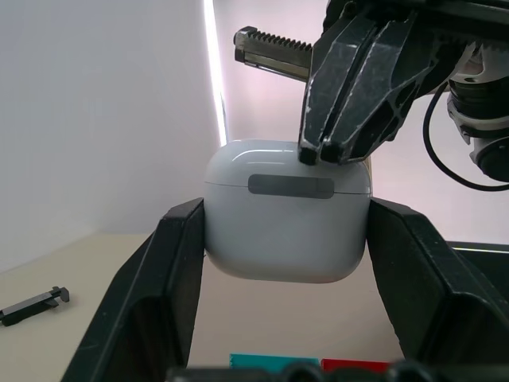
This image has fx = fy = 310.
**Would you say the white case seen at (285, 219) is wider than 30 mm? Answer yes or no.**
yes

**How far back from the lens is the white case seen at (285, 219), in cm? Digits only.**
8.9

